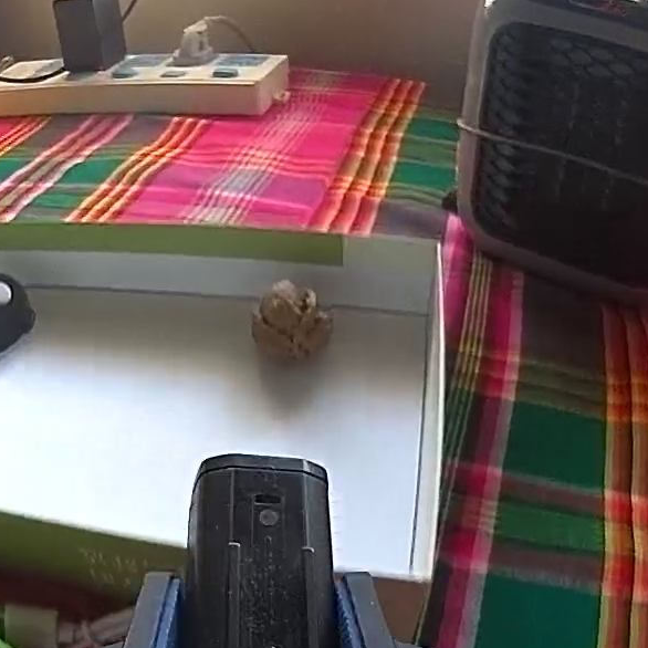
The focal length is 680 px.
Which of the power strip near x=146, y=82 or the brown wrinkled walnut near x=294, y=326 survives longer if the picture is cropped upward from its bottom?
Answer:
the power strip
Sorting the image centre and the power strip near x=146, y=82 by x ascending, which comes first, the object or the centre?
Answer:
the object
Is a left pan the correct fix for the power strip near x=146, y=82 being off-centre?
Answer:
yes
If the camera were focused on the power strip near x=146, y=82, would switching to the brown wrinkled walnut near x=294, y=326 mean focusing farther away?
Answer:
no
Which of the power strip near x=146, y=82 or the brown wrinkled walnut near x=294, y=326 leaves more empty space between itself and the bottom of the image?
Answer:
the power strip
Advising a photographer using on-camera flash on two matching objects: which risks being underexposed, the power strip near x=146, y=82 or the brown wrinkled walnut near x=294, y=326?
Answer:
the power strip
